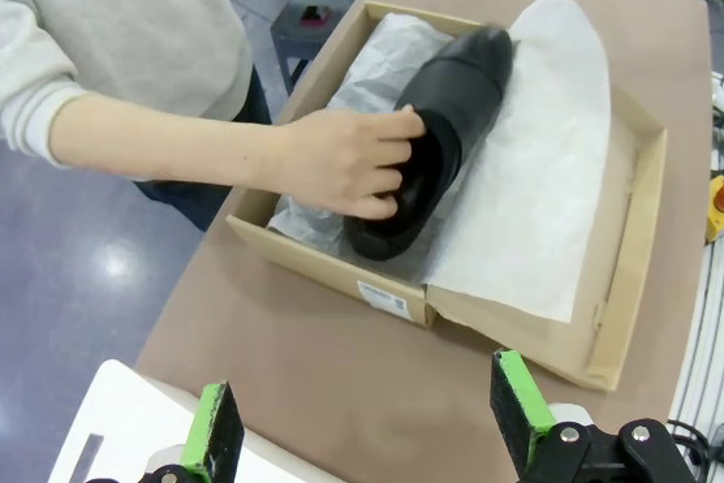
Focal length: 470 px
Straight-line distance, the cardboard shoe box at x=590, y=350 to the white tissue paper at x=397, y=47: 399 millimetres.
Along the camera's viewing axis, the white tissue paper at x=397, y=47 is 512 millimetres out.
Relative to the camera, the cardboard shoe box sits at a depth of 453 millimetres.
